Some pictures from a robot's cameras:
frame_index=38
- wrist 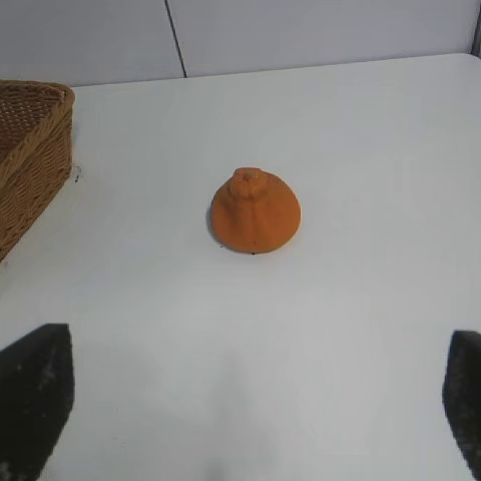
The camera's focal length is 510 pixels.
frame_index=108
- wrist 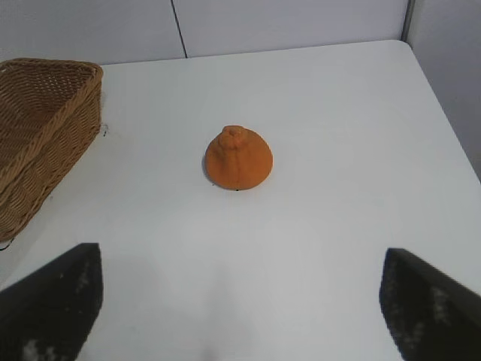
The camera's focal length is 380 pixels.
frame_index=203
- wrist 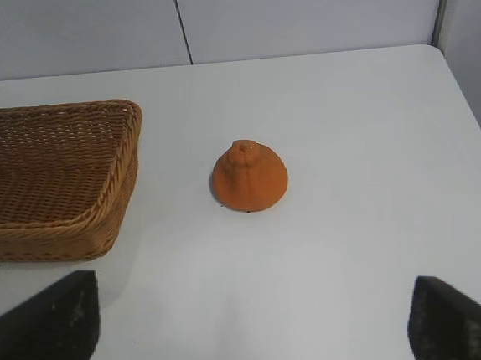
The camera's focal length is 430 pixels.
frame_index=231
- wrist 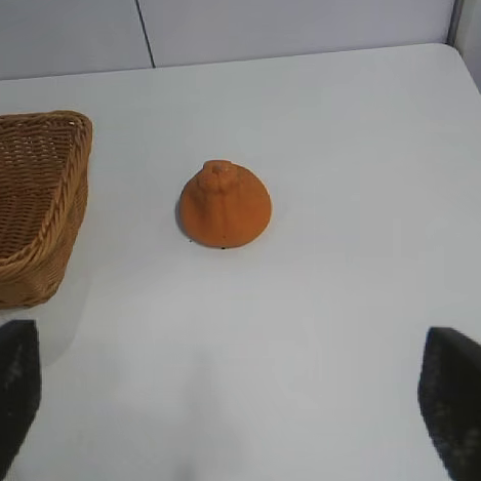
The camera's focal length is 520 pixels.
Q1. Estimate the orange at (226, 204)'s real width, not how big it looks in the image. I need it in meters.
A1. Looks like 0.094 m.

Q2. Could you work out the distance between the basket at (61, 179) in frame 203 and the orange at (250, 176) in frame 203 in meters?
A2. I get 0.262 m.

